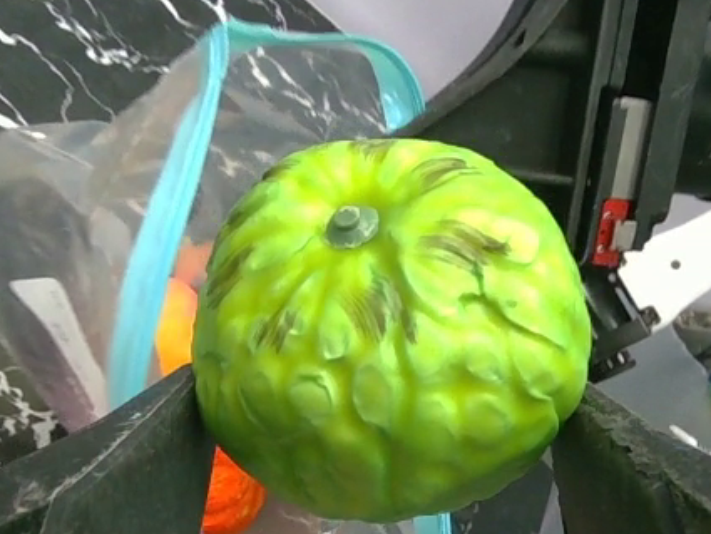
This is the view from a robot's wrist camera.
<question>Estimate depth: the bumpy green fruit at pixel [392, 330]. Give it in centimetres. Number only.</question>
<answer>10.4</answer>
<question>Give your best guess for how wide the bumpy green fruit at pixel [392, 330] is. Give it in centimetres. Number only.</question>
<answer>6.5</answer>
